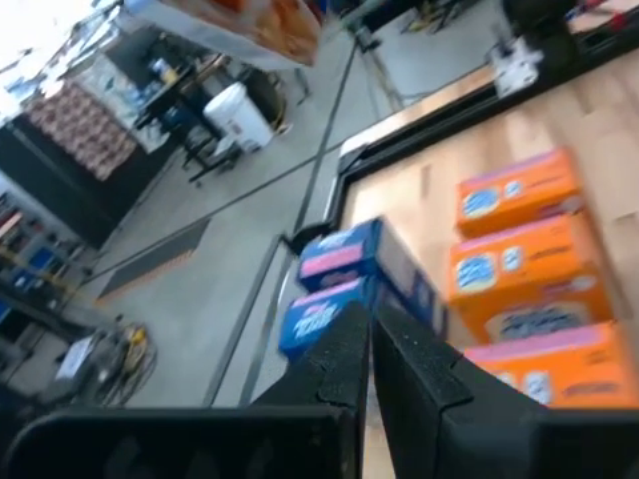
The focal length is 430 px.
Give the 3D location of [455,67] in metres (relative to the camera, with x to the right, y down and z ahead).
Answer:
(0.904, -1.140, 2.829)

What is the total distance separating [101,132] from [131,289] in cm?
276.3

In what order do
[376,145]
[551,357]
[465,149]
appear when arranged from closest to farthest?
[551,357]
[465,149]
[376,145]

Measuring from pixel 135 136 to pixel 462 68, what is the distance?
463.8 centimetres

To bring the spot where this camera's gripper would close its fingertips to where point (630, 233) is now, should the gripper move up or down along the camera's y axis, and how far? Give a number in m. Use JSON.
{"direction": "up", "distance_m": 0.025}

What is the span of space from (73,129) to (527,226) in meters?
6.084

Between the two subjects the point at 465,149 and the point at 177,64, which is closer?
the point at 465,149

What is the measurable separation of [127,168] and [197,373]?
4.204 meters

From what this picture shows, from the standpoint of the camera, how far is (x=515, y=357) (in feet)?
0.581

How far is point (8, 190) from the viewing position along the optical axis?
462.8cm

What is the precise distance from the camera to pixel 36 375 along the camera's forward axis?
3.527 metres

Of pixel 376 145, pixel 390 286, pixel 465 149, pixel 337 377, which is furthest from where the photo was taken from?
pixel 376 145

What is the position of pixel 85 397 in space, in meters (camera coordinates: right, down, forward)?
(-1.506, 1.019, 2.790)

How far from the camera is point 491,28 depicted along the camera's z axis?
288.2 centimetres

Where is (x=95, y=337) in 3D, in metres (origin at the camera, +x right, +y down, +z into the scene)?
(-1.622, 0.709, 3.139)

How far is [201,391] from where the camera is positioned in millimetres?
2143

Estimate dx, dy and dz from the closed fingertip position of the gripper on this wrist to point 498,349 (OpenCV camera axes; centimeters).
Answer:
(6.6, 2.8, 7.7)

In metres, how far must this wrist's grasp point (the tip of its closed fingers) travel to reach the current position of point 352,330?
0.025

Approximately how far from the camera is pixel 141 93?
398.8 centimetres

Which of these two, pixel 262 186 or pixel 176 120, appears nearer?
pixel 262 186

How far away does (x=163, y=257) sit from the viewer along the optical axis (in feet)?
12.626

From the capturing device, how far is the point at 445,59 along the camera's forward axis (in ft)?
9.917

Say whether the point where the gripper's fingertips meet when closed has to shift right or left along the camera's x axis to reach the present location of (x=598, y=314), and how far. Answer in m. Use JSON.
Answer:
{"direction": "right", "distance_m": 0.125}

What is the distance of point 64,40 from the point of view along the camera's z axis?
5.175m

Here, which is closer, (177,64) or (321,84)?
(177,64)

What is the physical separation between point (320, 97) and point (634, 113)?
4.023 metres

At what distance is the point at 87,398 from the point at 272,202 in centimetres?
178.6
